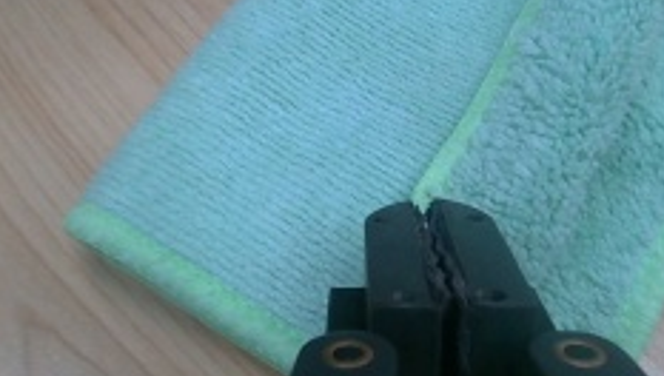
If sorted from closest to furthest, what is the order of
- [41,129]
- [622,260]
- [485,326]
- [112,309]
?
[485,326], [622,260], [112,309], [41,129]

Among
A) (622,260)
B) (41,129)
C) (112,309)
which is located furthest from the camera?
(41,129)

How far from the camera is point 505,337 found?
72 millimetres

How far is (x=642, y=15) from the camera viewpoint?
14.5 centimetres

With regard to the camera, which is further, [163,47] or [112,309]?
[163,47]

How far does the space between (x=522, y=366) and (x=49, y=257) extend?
11.6cm

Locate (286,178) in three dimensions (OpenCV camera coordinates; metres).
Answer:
(-0.010, -0.002, 0.143)

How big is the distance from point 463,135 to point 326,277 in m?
0.04

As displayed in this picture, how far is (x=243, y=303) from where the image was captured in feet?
0.43

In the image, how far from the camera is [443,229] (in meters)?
0.09

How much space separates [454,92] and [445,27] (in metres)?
0.02

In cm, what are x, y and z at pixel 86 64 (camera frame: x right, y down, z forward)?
(-6.5, -3.3, 17.1)

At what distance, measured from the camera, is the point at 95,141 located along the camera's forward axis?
0.16 metres

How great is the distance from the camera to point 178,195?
14.2 centimetres

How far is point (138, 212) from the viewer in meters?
0.14

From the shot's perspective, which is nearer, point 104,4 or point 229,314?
point 229,314

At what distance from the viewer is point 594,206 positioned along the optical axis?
12.0cm

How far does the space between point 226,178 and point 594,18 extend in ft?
0.31

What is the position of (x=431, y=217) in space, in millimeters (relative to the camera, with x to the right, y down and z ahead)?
(17, 5, 101)

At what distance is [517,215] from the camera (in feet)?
0.37

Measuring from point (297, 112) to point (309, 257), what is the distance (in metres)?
0.04

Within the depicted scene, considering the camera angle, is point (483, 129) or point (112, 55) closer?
point (483, 129)
